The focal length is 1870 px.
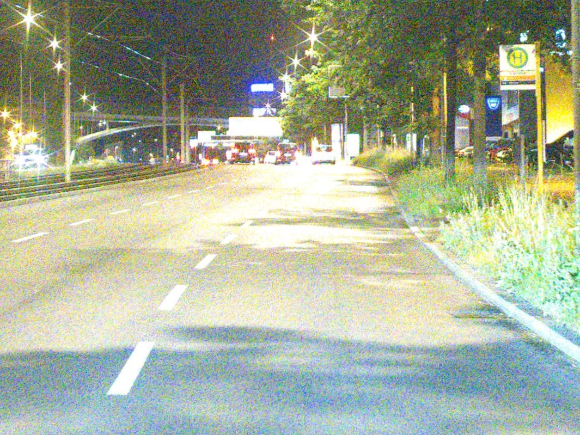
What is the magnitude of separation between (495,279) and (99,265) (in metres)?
5.99

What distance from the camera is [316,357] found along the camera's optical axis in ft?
45.9

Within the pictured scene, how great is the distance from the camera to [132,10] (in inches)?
3044

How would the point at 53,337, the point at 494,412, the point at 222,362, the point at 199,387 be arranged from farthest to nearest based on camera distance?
the point at 53,337, the point at 222,362, the point at 199,387, the point at 494,412

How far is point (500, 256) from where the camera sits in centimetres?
2166

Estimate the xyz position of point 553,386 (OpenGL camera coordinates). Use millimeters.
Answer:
(1727, -1104, -12245)

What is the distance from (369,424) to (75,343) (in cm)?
457

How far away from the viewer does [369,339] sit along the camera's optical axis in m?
15.2

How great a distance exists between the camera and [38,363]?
43.5ft

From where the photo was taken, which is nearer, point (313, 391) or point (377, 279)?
point (313, 391)

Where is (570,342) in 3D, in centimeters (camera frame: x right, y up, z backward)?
(216, -96, -1437)

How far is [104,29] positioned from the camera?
77.5 metres

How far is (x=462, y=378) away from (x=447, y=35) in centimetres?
3760

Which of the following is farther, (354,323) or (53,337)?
(354,323)

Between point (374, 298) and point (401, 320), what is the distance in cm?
221

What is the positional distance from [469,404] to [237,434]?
178cm

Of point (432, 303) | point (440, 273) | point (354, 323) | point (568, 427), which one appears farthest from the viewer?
point (440, 273)

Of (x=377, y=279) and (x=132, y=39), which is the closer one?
(x=377, y=279)

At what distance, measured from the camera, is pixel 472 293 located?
19976mm

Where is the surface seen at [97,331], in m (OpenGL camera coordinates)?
(-1.61, -0.94, -15.66)

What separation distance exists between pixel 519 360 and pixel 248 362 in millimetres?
2005

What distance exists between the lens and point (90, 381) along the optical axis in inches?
482

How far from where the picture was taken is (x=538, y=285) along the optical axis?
58.3ft
